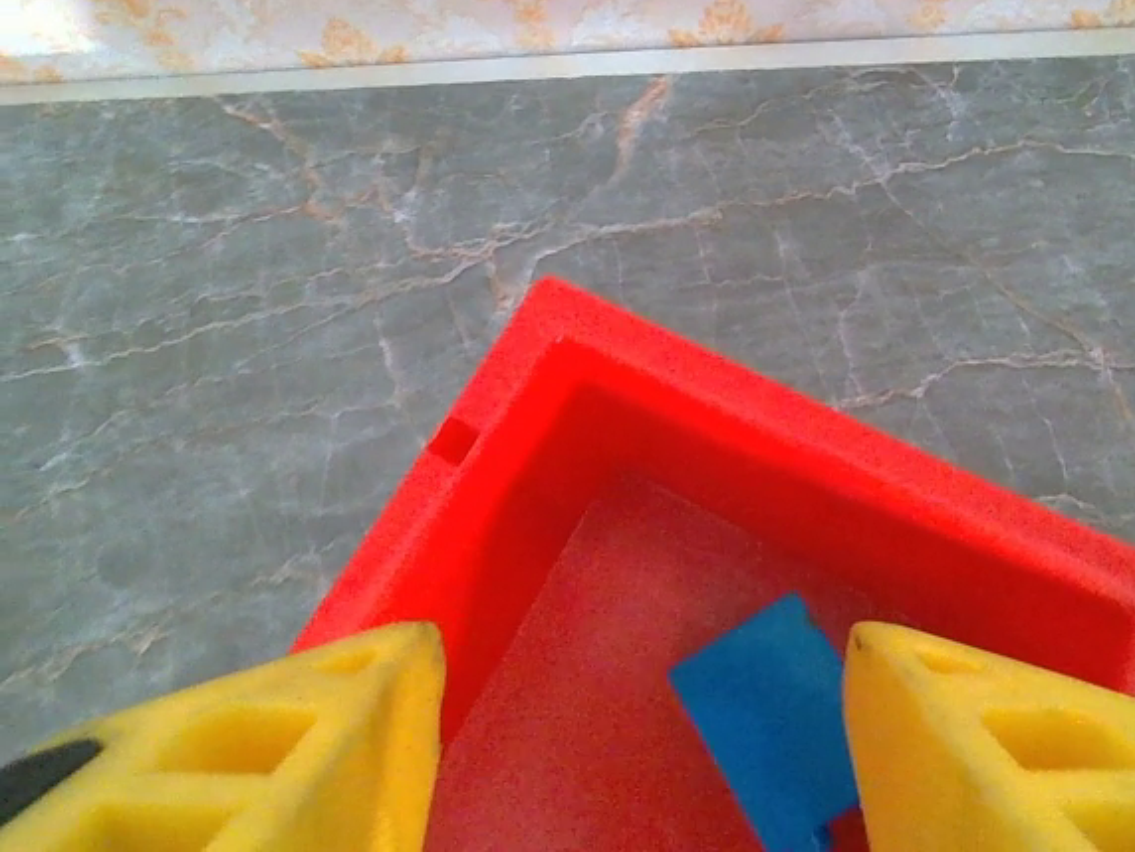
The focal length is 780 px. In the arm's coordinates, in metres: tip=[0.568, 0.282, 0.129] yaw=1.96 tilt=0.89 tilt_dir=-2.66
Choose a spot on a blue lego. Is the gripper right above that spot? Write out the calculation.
Blue lego: pixel (760, 694)
Going straight down, the gripper lands at: (684, 686)
Gap right in the image ≈ 0.015 m
Gap up in the image ≈ -0.002 m
Image right, in the arm's axes = (cos(yaw), sin(yaw)) = (cos(1.96), sin(1.96)) = (-0.379, 0.925)
Image up, in the arm's axes = (-sin(yaw), cos(yaw)) = (-0.925, -0.379)
Move = gap right × image right + gap up × image up = 0.015 × (-0.379, 0.925) + (-0.002) × (-0.925, -0.379) = (-0.004, 0.015) m
New position = tip + move = (0.568, 0.282) + (-0.004, 0.015) = (0.564, 0.297) m
Length of the move = √((-0.004)² + 0.015²) = 0.016 m
Lined up (within 0.02 m)? 0.016 < 0.02, so yes
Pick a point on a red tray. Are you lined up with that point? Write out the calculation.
Red tray: pixel (620, 489)
Going straight down, the gripper lands at: (684, 686)
Gap right in the image ≈ -0.018 m
Gap up in the image ≈ 0.049 m
Image right, in the arm's axes = (cos(yaw), sin(yaw)) = (cos(1.96), sin(1.96)) = (-0.379, 0.925)
Image up, in the arm's axes = (-sin(yaw), cos(yaw)) = (-0.925, -0.379)
Move = gap right × image right + gap up × image up = -0.018 × (-0.379, 0.925) + 0.049 × (-0.925, -0.379) = (-0.039, -0.035) m
New position = tip + move = (0.568, 0.282) + (-0.039, -0.035) = (0.529, 0.247) m
Length of the move = √((-0.039)² + (-0.035)²) = 0.052 m
Lined up (within 0.02 m)? 0.052 ≥ 0.02, so no
